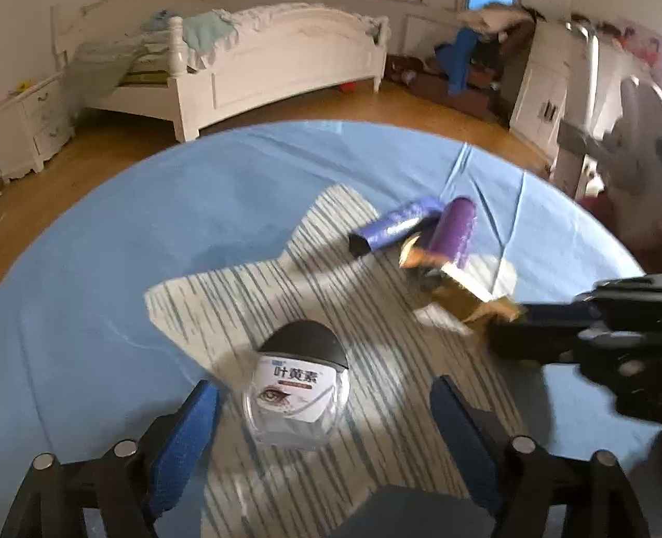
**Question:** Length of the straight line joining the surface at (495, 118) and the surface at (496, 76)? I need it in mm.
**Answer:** 382 mm

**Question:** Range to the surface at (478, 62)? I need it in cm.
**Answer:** 196.5 cm

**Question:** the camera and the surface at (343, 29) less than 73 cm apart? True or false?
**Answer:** False

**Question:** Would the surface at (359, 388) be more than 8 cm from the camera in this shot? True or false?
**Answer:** True

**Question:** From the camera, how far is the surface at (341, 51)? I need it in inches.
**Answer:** 71.8 in

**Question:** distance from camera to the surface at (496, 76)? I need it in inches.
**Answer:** 81.0 in

